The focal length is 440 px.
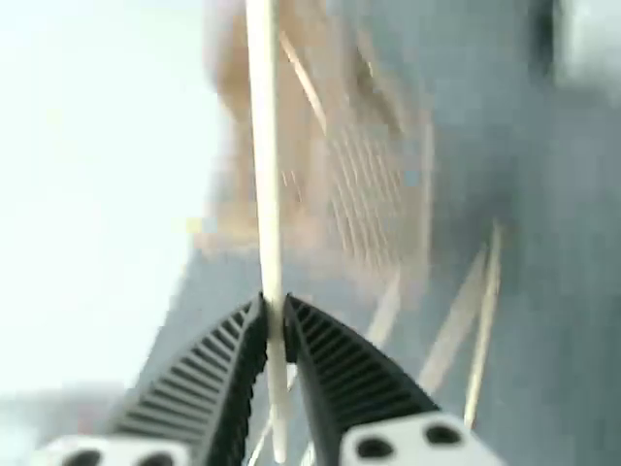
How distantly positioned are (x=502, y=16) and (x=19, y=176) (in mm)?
446

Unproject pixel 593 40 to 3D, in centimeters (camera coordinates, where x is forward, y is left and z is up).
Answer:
(29.1, -19.0, 13.2)

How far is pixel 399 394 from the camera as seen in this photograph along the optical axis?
3.48 inches

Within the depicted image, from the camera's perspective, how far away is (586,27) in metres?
0.295

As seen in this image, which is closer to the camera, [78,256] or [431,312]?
[431,312]

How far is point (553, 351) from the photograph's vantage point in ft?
0.919

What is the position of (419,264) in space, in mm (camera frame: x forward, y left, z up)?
(352, -90, -21)

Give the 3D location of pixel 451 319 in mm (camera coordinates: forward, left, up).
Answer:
(324, -107, -60)

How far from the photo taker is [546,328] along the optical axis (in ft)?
0.935

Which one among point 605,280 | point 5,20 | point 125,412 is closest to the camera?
point 125,412

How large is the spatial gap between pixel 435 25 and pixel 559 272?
0.760 feet

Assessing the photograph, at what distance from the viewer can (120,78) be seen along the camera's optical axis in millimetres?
430

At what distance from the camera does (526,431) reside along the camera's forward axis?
280 millimetres

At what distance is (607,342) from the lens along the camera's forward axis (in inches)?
10.32

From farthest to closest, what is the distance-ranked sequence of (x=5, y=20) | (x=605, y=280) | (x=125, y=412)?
(x=5, y=20), (x=605, y=280), (x=125, y=412)

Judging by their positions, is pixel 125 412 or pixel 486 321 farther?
pixel 486 321

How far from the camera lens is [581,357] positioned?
0.270 meters

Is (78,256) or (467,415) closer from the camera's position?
(467,415)

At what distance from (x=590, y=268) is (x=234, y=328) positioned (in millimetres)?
254

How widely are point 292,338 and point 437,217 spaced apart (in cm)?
26.0

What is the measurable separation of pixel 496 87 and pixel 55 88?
384 millimetres

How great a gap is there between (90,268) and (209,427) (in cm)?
46.3

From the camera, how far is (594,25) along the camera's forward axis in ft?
0.956
